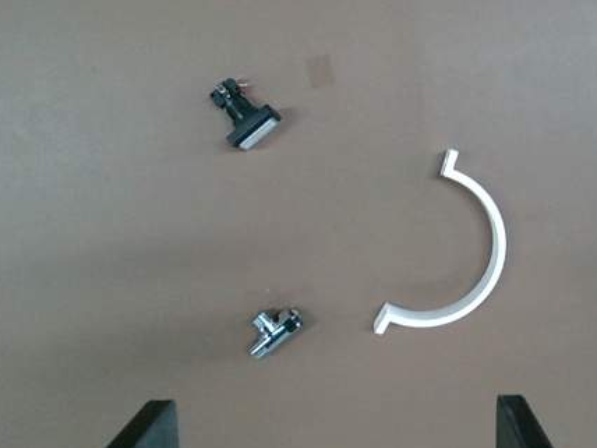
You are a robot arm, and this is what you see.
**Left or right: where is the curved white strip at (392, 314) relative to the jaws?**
right

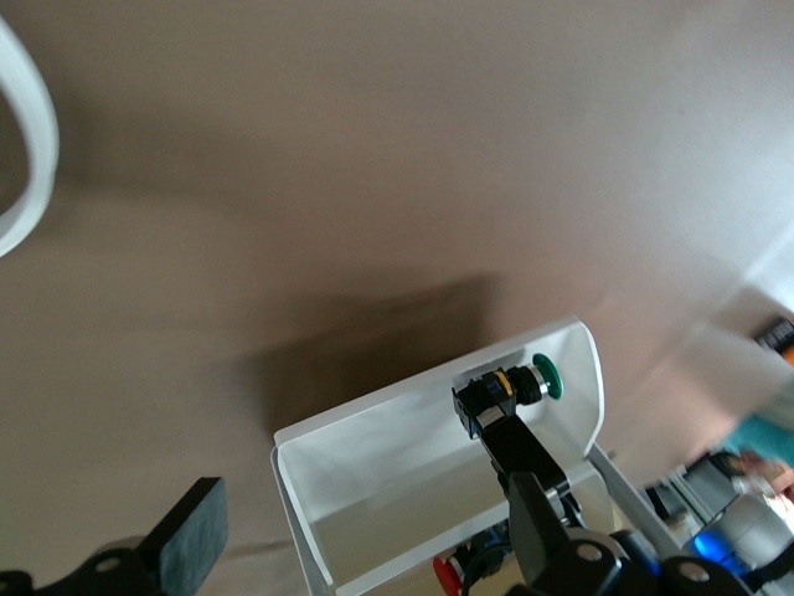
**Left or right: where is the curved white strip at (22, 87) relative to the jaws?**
left

